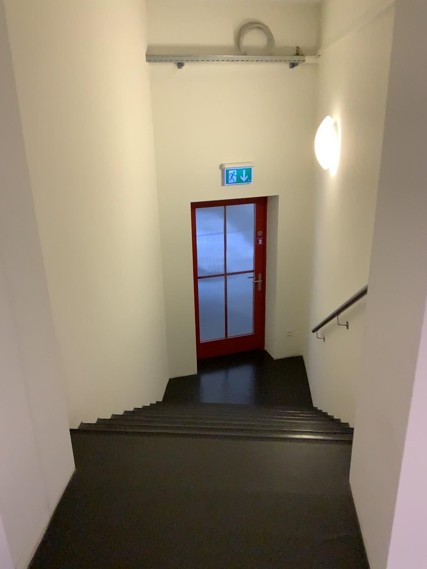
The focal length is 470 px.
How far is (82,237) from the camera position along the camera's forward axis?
108 inches

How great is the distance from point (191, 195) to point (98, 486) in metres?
3.44

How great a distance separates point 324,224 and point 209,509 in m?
2.95

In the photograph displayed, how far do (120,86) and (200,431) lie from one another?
2484 millimetres

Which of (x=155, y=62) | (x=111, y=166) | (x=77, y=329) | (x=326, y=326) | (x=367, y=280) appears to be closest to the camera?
(x=367, y=280)

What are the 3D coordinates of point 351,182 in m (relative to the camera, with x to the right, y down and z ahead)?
(0.92, -0.64, 3.13)

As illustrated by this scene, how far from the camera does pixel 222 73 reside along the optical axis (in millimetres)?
4727

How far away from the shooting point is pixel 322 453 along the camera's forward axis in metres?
2.24

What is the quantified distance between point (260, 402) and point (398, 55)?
12.4ft

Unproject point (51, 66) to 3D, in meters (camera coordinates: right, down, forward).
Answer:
(-0.78, -1.03, 2.30)

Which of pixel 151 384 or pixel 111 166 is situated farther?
pixel 151 384

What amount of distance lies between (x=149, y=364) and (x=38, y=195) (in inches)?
99.3

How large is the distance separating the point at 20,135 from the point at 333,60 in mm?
3134

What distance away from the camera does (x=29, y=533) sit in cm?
174

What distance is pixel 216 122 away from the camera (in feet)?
15.9

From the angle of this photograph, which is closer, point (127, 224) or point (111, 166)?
point (111, 166)

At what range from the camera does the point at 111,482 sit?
6.84ft

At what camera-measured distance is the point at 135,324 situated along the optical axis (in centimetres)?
389

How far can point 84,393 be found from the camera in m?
2.78

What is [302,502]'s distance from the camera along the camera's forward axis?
77.2 inches

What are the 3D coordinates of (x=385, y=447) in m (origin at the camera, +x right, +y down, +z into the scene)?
(0.54, 0.53, 1.50)

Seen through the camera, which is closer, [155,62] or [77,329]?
[77,329]

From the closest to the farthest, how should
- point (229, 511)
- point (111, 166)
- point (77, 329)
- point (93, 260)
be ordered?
1. point (229, 511)
2. point (77, 329)
3. point (93, 260)
4. point (111, 166)
